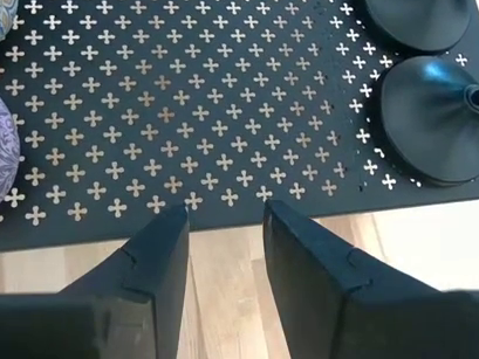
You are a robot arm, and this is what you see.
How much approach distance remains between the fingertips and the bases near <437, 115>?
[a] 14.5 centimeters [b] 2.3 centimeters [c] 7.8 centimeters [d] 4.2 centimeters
[c]

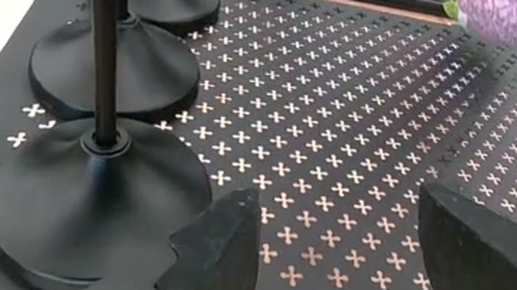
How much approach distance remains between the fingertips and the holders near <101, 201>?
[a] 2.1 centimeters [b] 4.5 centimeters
[a]

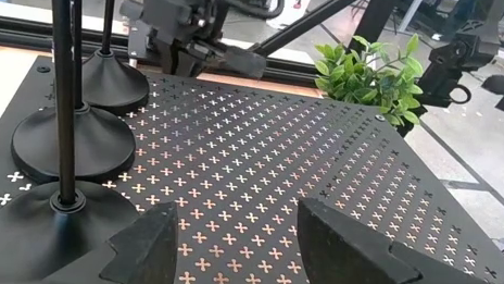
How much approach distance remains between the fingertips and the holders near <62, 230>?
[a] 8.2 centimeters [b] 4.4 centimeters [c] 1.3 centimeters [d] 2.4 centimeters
[d]

